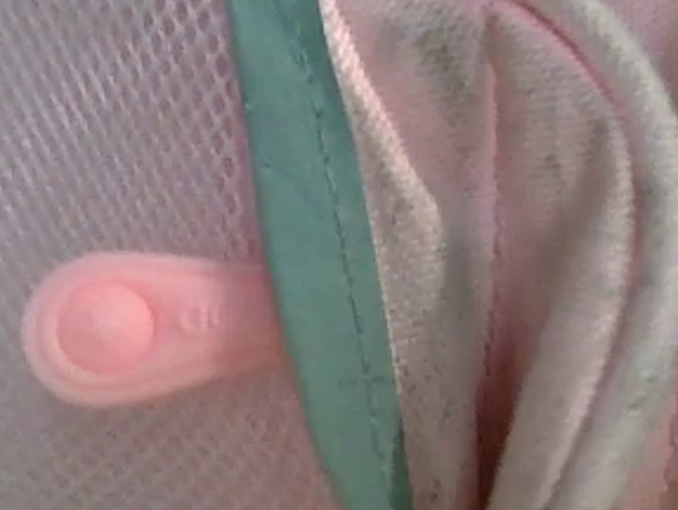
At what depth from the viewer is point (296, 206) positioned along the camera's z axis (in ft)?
0.312

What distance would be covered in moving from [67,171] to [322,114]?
33 millimetres

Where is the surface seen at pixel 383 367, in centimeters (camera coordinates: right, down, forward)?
(0.5, 1.1, 9.0)

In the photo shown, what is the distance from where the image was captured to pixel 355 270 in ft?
0.304

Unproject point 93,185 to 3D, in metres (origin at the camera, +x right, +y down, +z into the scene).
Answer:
(-0.027, -0.008, 0.110)

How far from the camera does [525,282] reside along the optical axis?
93 millimetres

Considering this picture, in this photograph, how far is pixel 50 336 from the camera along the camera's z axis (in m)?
0.107

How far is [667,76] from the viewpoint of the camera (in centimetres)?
9.9

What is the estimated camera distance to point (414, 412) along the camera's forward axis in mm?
92

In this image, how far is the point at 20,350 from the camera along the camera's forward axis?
112 millimetres

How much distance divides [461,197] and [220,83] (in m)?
0.030

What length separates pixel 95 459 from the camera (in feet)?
0.359

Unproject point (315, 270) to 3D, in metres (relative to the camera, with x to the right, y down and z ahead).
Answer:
(-0.002, 0.001, 0.093)

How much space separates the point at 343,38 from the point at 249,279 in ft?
0.091

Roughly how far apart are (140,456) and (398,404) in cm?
3.4

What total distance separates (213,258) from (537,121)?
3.8 cm

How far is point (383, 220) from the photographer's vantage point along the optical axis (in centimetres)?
9.4

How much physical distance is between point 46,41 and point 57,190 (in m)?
0.017
